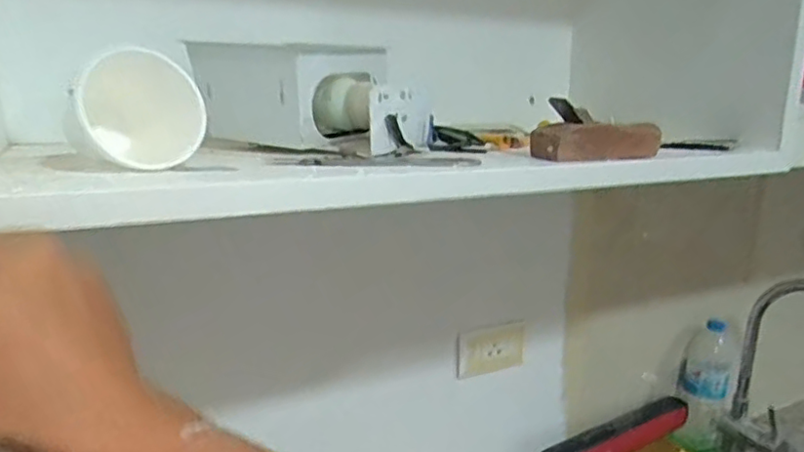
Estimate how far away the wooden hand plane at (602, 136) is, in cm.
54.2
